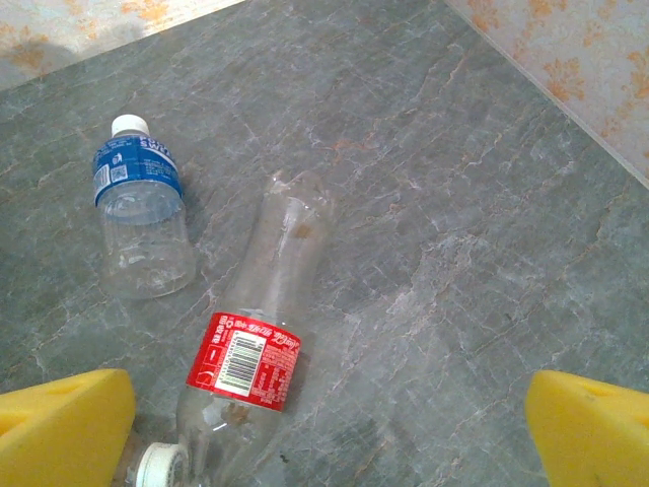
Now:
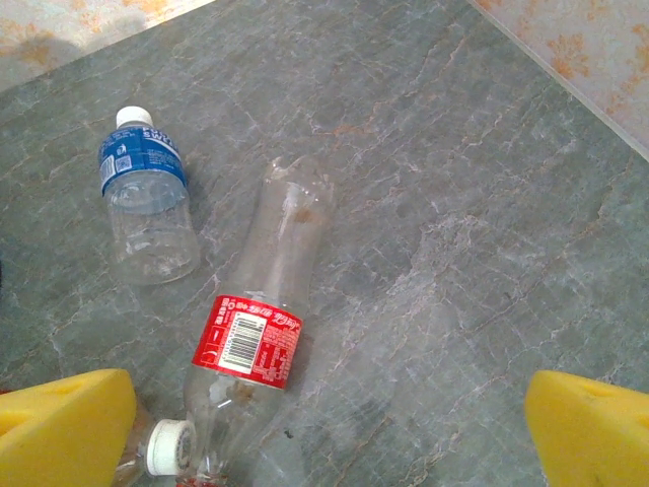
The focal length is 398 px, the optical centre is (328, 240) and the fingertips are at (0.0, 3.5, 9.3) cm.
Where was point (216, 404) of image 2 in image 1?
[211, 427]
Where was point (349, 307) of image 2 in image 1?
[348, 326]
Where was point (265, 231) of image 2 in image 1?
[264, 247]
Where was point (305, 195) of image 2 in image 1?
[306, 210]
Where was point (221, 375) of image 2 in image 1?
[216, 397]
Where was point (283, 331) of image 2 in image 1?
[282, 351]
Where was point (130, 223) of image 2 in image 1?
[124, 235]
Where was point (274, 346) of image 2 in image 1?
[273, 367]
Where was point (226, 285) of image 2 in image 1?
[223, 302]
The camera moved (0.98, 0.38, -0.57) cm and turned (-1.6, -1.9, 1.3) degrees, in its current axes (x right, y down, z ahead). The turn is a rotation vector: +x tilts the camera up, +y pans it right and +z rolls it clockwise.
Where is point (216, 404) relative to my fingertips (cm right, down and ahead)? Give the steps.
In image 1: (211, 427)
Lens distortion: small
Without the rotation = (211, 427) rotated by (1.6, 1.9, -1.3) degrees = (231, 414)
Shift in x = 231 - 216 = 15 px
Pixels from centre = 231 - 328 = -97 px
Depth = (focal length * move right - pixels from centre * move ahead) / shift = (398 * 0.98 - (-97) * (-0.57)) / 15 = (390.04 - 55.29) / 15 = 334.75 / 15 = 22.3 cm
Right of the camera = (x - centre x) * depth / focal length = (216 - 328) * 22.3 / 398 = -6.3 cm
Down from the camera = (y - centre y) * depth / focal length = (404 - 240) * 22.3 / 398 = 9.2 cm
From the fingertips = (right, down, depth) - fingertips = (-6.3, 9.2, 22.3) - (0.0, 3.5, 9.3) = (-6.3, 5.7, 13.0) cm
Between the fingers? no
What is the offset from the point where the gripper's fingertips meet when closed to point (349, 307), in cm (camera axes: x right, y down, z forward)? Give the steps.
In image 1: (348, 326)
Lens distortion: small
Without the rotation = (348, 326) rotated by (1.6, 1.9, -1.3) degrees = (363, 314)
Shift in x = 363 - 349 = 14 px
Pixels from centre = 363 - 328 = 35 px
Depth = (focal length * move right - pixels from centre * move ahead) / shift = (398 * 0.98 - 35 * (-0.57)) / 14 = (390.04 - (-19.95)) / 14 = 409.99 / 14 = 29.3 cm
Right of the camera = (x - centre x) * depth / focal length = (349 - 328) * 29.3 / 398 = 1.5 cm
Down from the camera = (y - centre y) * depth / focal length = (307 - 240) * 29.3 / 398 = 4.9 cm
From the fingertips = (right, down, depth) - fingertips = (1.5, 4.9, 29.3) - (0.0, 3.5, 9.3) = (1.5, 1.4, 20.0) cm
Between the fingers? no
